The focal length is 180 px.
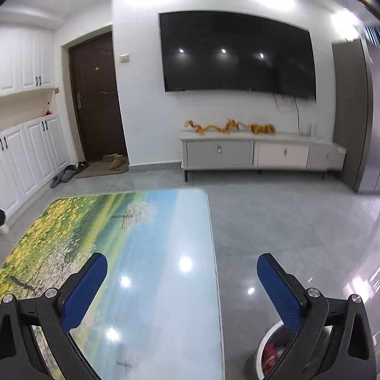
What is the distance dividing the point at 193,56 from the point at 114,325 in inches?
70.07

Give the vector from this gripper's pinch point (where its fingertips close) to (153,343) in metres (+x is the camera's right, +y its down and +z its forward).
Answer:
(-0.043, 0.163, 0.051)

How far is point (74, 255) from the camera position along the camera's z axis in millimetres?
324

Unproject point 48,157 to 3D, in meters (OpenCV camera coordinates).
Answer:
(-1.802, -0.458, 1.755)

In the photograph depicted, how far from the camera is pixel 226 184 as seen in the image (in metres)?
1.56

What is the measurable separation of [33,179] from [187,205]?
6.796ft

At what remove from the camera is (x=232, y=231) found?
1.04m

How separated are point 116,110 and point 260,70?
6.045ft

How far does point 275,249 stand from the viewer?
2.886 feet

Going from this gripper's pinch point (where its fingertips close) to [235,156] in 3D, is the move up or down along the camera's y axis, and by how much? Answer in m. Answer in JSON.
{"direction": "up", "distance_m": 0.341}

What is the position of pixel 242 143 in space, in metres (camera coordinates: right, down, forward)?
(0.451, -0.400, 1.465)

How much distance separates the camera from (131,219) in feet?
1.43

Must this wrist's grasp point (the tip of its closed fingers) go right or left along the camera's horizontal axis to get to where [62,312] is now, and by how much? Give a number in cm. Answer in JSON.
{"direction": "left", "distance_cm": 5.0}

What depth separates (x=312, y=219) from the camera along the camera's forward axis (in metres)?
1.06

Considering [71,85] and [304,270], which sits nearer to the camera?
[304,270]

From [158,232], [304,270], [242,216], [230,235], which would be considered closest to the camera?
[158,232]

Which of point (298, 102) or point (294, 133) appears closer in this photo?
point (298, 102)

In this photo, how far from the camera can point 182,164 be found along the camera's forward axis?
158.1 centimetres

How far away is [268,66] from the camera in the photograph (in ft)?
4.24

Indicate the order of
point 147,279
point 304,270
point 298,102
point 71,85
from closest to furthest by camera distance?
1. point 147,279
2. point 304,270
3. point 298,102
4. point 71,85

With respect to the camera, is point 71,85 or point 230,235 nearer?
point 230,235

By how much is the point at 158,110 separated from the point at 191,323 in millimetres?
1724

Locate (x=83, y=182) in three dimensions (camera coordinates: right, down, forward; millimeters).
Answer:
(-1235, -110, 1851)

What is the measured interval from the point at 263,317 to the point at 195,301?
55.2 centimetres

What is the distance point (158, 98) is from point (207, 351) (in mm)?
1786

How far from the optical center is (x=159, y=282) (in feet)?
0.90

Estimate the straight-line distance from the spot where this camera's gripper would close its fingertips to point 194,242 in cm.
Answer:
23.8
